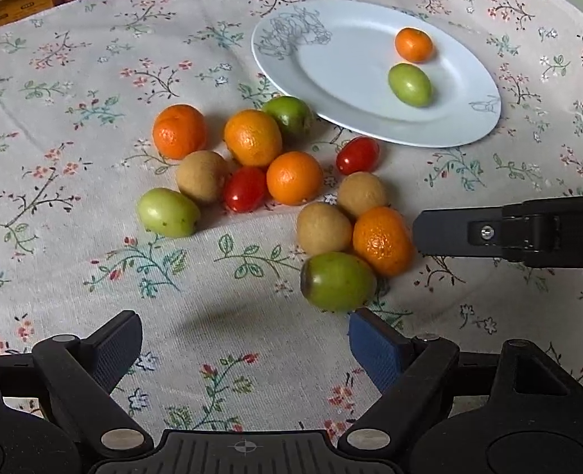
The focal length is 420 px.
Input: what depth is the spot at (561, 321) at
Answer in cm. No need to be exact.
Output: Roughly 21 cm from the viewpoint.
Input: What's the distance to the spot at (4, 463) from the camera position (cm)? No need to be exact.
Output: I'd say 5 cm.
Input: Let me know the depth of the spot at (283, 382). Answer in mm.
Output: Approximately 175 mm.
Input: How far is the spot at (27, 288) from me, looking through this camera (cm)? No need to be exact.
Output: The depth is 18 cm.
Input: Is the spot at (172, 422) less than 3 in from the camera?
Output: No.
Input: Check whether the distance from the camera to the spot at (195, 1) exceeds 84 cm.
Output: No.
